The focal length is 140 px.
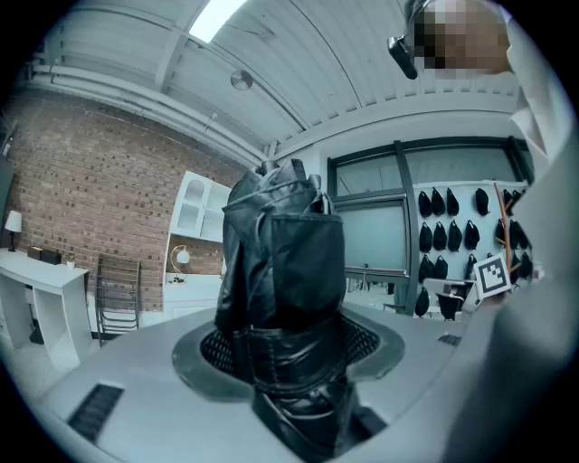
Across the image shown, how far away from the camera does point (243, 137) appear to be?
1689 mm

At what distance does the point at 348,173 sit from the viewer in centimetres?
160.7

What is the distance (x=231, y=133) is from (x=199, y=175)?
2.170 ft

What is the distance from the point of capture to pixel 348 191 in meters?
1.585

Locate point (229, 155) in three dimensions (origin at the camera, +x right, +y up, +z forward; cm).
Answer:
(-87.1, 115.4, 176.9)

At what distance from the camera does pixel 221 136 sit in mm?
1380

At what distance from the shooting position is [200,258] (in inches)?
60.21

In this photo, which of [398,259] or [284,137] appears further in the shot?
[284,137]

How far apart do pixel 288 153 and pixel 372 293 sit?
2.105 meters

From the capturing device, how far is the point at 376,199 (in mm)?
1220

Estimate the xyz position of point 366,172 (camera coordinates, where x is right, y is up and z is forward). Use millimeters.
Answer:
(962, 750, 1444)

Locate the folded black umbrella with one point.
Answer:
(281, 258)

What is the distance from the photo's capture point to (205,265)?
62.20 inches

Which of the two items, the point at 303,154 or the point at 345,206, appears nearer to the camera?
the point at 345,206

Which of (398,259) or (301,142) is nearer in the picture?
(398,259)

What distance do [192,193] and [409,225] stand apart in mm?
2129

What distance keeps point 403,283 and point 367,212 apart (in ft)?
2.601

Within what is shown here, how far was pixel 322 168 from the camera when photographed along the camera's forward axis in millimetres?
1555
